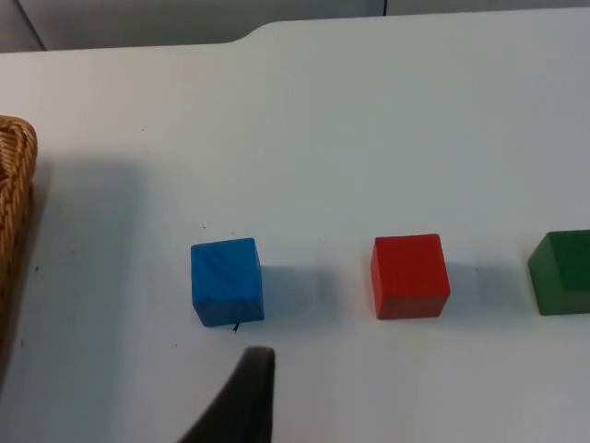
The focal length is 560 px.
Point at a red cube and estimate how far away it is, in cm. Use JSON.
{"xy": [410, 274], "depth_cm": 39.7}
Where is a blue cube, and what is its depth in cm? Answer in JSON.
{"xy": [227, 282], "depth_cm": 40.1}
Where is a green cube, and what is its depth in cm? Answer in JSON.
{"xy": [562, 272], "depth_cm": 39.4}
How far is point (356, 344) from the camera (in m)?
0.42
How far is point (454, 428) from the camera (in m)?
0.39
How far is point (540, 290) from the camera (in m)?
0.43
